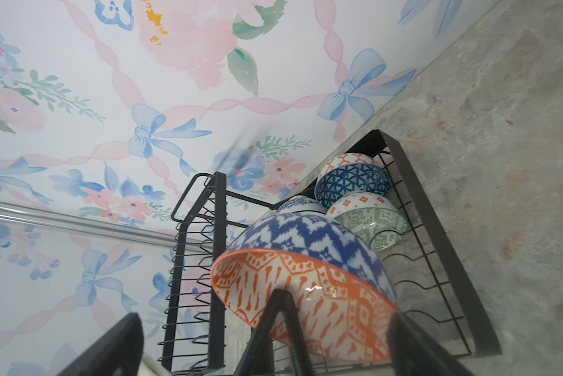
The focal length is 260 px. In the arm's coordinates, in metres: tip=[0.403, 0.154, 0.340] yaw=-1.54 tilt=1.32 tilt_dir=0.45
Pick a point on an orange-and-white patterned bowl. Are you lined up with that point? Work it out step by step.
Orange-and-white patterned bowl: pixel (345, 158)
Where the gripper would land, going straight down: (557, 355)
Offset right in the picture ≈ -0.096 m
Offset up in the picture ≈ 0.235 m
Picture right, in the arm's axes = (cos(yaw), sin(yaw)) = (cos(-1.54), sin(-1.54)) = (0.031, -1.000)
Picture up, in the arm's axes = (-sin(yaw), cos(yaw)) = (1.000, 0.031)
Move = offset right × picture right + offset up × picture up = -0.096 × (0.031, -1.000) + 0.235 × (1.000, 0.031) = (0.232, 0.103) m
Target = tip + move = (0.403, 0.154) + (0.232, 0.103) = (0.635, 0.257) m
Distance to move = √(0.232² + 0.103²) = 0.254 m
Lined up (within 0.02 m)? 0.254 ≥ 0.02, so no
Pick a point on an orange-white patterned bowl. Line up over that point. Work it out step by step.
Orange-white patterned bowl: pixel (348, 333)
Where the gripper would land, going straight down: (557, 355)
Offset right in the picture ≈ -0.063 m
Offset up in the picture ≈ 0.011 m
Picture right, in the arm's axes = (cos(yaw), sin(yaw)) = (cos(-1.54), sin(-1.54)) = (0.031, -1.000)
Picture up, in the arm's axes = (-sin(yaw), cos(yaw)) = (1.000, 0.031)
Move = offset right × picture right + offset up × picture up = -0.063 × (0.031, -1.000) + 0.011 × (1.000, 0.031) = (0.009, 0.063) m
Target = tip + move = (0.403, 0.154) + (0.009, 0.063) = (0.412, 0.217) m
Distance to move = √(0.009² + 0.063²) = 0.064 m
Lined up before the move (within 0.02 m)? 0.064 ≥ 0.02, so no
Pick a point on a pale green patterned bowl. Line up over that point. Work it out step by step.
Pale green patterned bowl: pixel (379, 225)
Where the gripper would land, going straight down: (557, 355)
Offset right in the picture ≈ -0.125 m
Offset up in the picture ≈ 0.168 m
Picture right, in the arm's axes = (cos(yaw), sin(yaw)) = (cos(-1.54), sin(-1.54)) = (0.031, -1.000)
Picture up, in the arm's axes = (-sin(yaw), cos(yaw)) = (1.000, 0.031)
Move = offset right × picture right + offset up × picture up = -0.125 × (0.031, -1.000) + 0.168 × (1.000, 0.031) = (0.164, 0.130) m
Target = tip + move = (0.403, 0.154) + (0.164, 0.130) = (0.567, 0.284) m
Distance to move = √(0.164² + 0.130²) = 0.209 m
Lined up before the move (within 0.02 m)? 0.209 ≥ 0.02, so no
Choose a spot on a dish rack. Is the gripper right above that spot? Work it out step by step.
Dish rack: pixel (438, 297)
Where the gripper would land, going straight down: (557, 355)
Offset right in the picture ≈ -0.084 m
Offset up in the picture ≈ 0.062 m
Picture right, in the arm's axes = (cos(yaw), sin(yaw)) = (cos(-1.54), sin(-1.54)) = (0.031, -1.000)
Picture up, in the arm's axes = (-sin(yaw), cos(yaw)) = (1.000, 0.031)
Move = offset right × picture right + offset up × picture up = -0.084 × (0.031, -1.000) + 0.062 × (1.000, 0.031) = (0.059, 0.086) m
Target = tip + move = (0.403, 0.154) + (0.059, 0.086) = (0.462, 0.240) m
Distance to move = √(0.059² + 0.086²) = 0.104 m
Lined up (within 0.02 m)? 0.104 ≥ 0.02, so no
